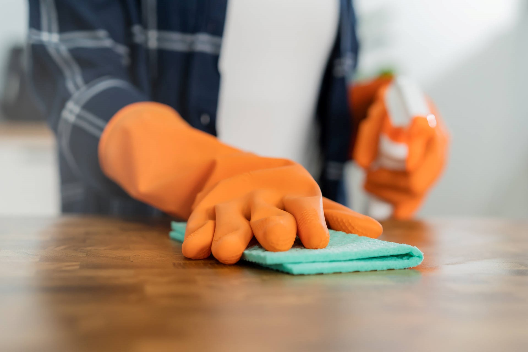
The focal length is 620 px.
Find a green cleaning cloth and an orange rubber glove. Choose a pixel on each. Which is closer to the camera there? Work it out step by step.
Green cleaning cloth: pixel (332, 255), depth ≈ 33.4 cm
Orange rubber glove: pixel (219, 186), depth ≈ 40.8 cm
Depths: 33.4 < 40.8
Closer: green cleaning cloth
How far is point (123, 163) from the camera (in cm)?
50.0
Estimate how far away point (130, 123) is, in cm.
49.9
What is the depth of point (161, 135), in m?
0.49
